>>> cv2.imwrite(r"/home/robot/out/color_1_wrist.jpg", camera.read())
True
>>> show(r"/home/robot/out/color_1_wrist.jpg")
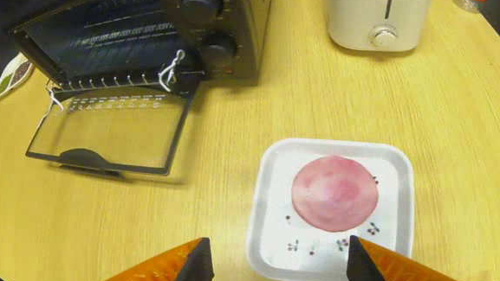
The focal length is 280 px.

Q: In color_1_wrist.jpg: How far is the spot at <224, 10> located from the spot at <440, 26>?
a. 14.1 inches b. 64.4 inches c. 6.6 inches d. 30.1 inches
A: a.
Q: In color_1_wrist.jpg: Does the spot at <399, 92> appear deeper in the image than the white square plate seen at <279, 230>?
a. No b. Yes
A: b.
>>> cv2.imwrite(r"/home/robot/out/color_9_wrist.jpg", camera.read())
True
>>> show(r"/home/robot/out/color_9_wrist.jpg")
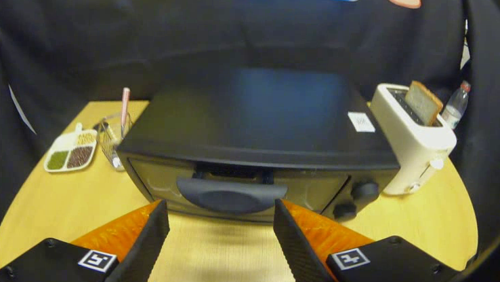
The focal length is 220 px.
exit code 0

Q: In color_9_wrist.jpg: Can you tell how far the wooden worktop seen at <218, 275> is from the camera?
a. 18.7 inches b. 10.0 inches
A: b.
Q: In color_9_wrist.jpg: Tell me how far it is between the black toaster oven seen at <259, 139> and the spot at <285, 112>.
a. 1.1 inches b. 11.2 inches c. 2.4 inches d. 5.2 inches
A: c.
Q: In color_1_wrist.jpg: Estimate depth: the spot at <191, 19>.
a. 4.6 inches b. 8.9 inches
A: b.
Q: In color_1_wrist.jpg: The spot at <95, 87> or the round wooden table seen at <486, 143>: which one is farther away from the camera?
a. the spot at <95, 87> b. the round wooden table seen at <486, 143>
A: a.
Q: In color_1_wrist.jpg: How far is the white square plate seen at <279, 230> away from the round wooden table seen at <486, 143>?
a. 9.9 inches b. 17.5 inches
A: a.
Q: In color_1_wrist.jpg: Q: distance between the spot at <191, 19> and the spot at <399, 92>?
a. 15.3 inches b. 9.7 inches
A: b.
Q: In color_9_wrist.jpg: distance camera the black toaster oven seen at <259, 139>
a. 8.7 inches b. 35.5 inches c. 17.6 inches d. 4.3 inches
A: a.
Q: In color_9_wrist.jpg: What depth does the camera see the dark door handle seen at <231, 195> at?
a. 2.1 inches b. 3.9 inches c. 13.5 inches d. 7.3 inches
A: d.
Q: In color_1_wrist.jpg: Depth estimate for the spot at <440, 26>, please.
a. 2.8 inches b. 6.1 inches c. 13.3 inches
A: c.
